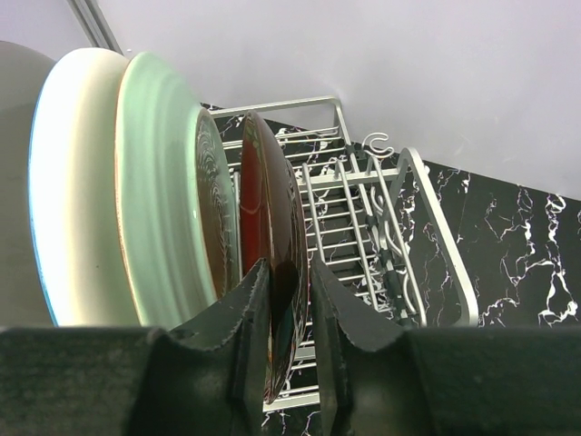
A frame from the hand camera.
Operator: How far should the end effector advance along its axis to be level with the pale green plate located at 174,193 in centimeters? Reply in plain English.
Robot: I'd say 2.4 cm.
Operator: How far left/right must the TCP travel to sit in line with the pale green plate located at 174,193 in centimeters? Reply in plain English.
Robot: For the pale green plate located at 174,193: 4.8 cm to the left.
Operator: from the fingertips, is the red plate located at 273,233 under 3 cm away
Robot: yes
